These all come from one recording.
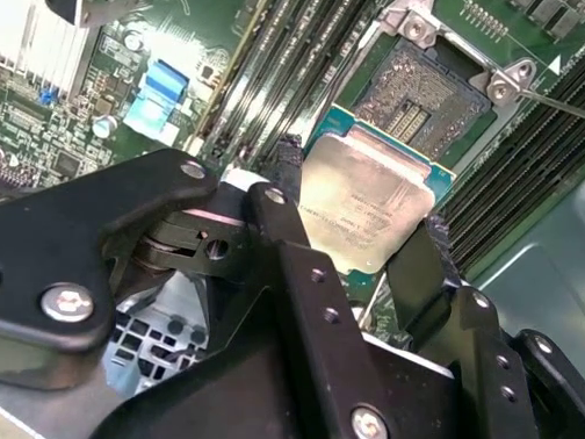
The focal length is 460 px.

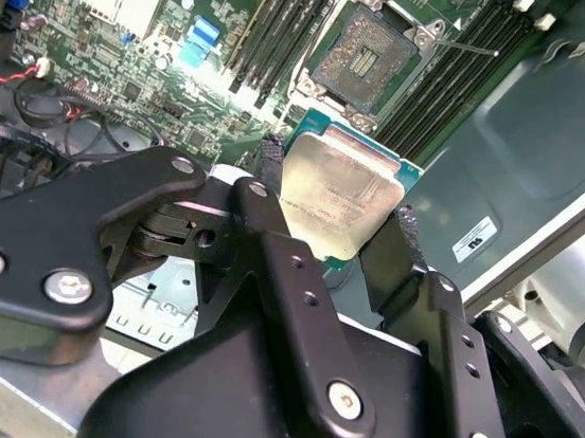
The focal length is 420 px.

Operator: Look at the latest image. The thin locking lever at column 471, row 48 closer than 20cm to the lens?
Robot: No
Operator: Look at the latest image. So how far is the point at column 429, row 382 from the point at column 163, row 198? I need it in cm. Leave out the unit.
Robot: 6.9
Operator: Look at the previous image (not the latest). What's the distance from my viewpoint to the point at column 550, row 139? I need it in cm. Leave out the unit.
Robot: 20.5
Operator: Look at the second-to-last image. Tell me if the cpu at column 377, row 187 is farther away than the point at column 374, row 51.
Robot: No
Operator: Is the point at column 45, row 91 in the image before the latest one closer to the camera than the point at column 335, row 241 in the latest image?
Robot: No
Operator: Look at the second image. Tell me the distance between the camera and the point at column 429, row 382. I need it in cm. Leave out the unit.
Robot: 8.3
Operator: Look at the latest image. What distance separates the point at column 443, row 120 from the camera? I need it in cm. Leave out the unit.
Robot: 31.8
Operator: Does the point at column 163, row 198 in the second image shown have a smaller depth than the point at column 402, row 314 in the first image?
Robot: Yes
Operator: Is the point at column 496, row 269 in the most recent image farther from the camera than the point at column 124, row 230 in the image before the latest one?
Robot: Yes
